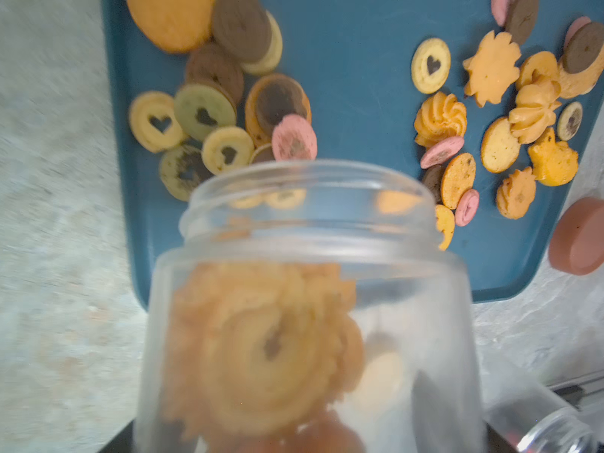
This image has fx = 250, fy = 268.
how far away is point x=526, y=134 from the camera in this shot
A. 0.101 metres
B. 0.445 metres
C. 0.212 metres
C
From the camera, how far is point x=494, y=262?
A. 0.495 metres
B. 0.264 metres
B
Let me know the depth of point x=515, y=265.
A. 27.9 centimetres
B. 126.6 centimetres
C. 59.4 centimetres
A
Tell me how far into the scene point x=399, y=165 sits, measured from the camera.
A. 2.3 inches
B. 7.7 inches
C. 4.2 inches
B
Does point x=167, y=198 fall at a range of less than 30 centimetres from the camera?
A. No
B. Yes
B
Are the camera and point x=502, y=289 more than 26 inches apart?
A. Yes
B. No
B
